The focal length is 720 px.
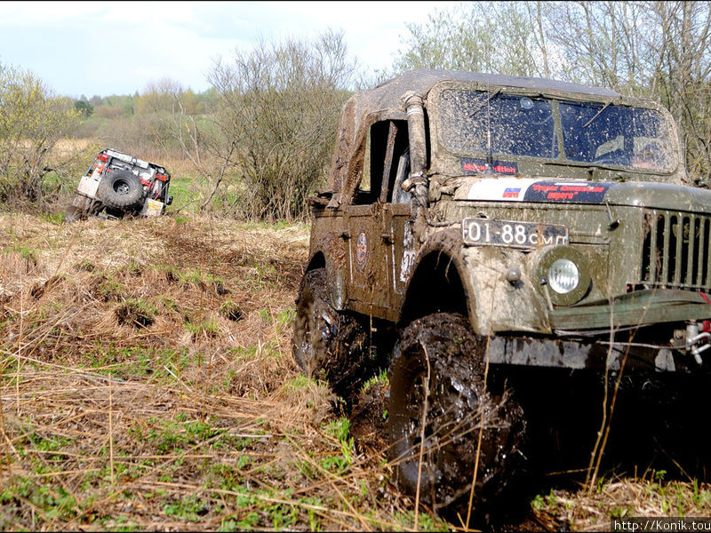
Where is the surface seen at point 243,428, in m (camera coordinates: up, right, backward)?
(-1.05, -0.73, -4.65)

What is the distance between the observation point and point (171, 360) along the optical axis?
621 cm

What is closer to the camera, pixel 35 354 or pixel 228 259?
pixel 35 354

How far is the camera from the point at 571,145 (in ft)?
15.9

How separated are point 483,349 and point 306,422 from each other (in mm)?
1828

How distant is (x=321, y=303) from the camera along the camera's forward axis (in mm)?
5753

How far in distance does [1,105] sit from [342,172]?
12297 millimetres

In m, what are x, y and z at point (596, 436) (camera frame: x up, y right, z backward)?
(-1.04, 1.48, -4.38)

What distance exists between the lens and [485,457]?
3322 millimetres

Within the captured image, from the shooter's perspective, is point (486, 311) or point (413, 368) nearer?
point (486, 311)

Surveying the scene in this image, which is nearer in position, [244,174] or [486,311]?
[486,311]

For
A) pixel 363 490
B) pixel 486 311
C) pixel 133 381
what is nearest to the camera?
pixel 486 311

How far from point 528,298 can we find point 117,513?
87.4 inches

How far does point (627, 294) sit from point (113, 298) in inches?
248

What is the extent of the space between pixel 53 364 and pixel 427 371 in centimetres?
328

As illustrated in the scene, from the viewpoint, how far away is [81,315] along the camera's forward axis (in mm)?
7387

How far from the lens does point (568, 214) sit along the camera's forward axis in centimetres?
386

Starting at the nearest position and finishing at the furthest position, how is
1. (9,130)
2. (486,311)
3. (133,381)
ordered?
(486,311)
(133,381)
(9,130)

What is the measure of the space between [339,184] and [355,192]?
1.08 feet

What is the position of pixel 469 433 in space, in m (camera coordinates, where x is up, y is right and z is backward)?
(-0.79, 0.54, -3.40)

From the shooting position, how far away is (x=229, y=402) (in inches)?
204

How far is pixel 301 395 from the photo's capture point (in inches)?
203

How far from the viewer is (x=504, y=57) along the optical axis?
15.2 meters
